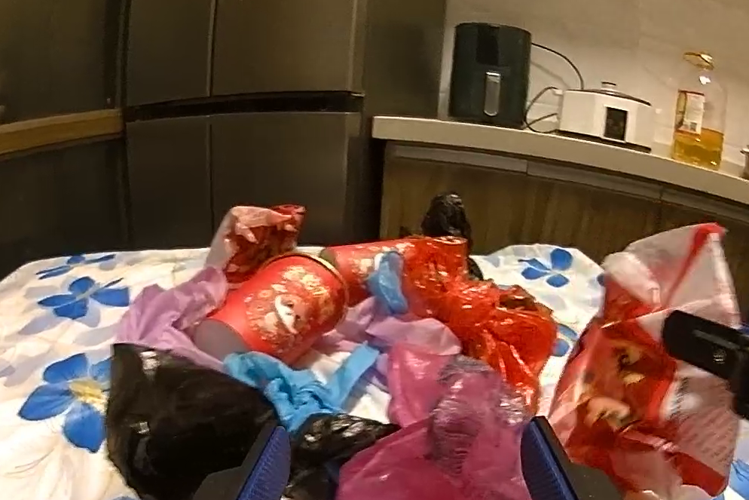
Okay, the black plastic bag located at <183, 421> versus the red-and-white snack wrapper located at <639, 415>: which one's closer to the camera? black plastic bag
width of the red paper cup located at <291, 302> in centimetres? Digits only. 6
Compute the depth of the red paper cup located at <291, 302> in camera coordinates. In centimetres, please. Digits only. 26
